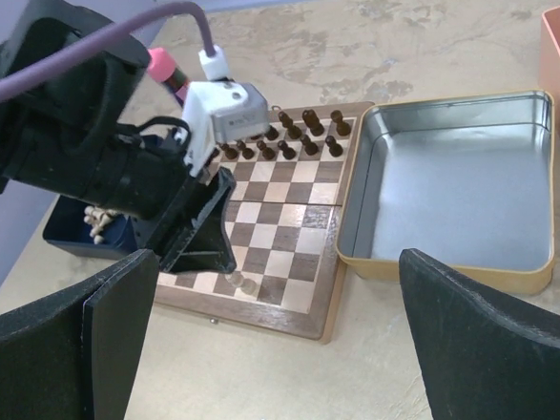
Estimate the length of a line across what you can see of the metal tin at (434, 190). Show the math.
Real size ≈ 19.2 cm
Edge pixels: (348, 190), (552, 192)
Size in pixels = √((552 - 348)² + (192 - 190)²) = 204 px
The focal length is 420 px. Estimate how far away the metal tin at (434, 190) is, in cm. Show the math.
Distance = focal length · real size / size in pixels = 420 · 19.2 / 204 = 39.5 cm
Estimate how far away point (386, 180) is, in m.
0.47
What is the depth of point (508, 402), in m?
0.08
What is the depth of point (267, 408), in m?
0.41
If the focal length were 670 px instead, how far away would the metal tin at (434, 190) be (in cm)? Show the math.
Distance = focal length · real size / size in pixels = 670 · 19.2 / 204 = 63.1 cm
